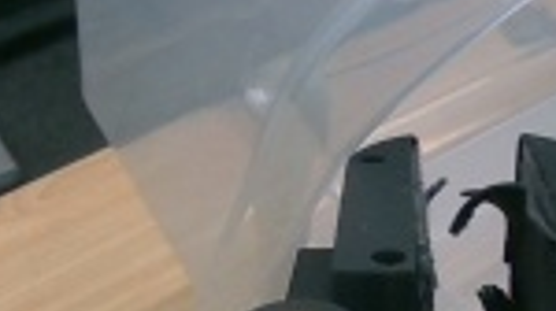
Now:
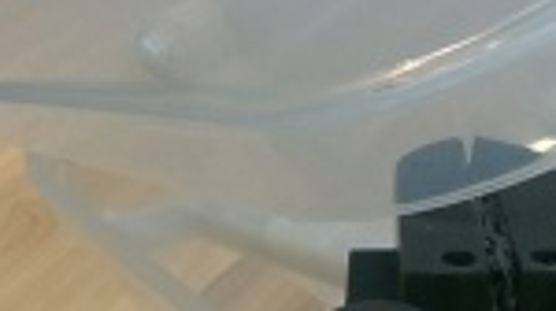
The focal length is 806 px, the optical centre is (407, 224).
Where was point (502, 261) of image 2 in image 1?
on the gripper
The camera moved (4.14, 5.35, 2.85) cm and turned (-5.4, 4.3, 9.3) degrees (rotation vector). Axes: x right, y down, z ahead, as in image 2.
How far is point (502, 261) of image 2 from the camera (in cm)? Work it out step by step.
Match in image 1: it moves with the camera, so can't triangulate
Depth by eye ≈ 9.2 cm
